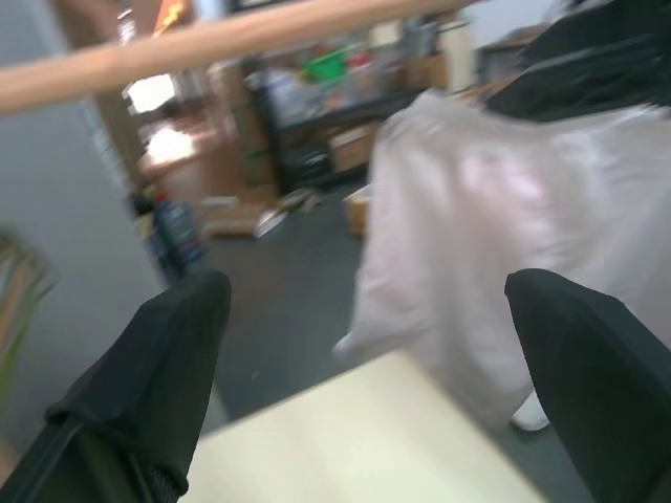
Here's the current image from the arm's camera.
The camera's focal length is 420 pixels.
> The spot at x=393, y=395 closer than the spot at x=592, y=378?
Nope
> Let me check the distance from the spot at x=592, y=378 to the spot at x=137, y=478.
Roughly 3.1 inches
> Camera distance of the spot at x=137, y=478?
Roughly 2.6 inches
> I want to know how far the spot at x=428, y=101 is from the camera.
Roughly 16.5 inches
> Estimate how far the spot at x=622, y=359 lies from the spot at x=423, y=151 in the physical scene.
Roughly 15.5 inches
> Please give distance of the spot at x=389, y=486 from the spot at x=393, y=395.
Roughly 3.1 inches
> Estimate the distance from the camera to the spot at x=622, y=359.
Roughly 2.6 inches
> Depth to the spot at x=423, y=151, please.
Roughly 17.2 inches
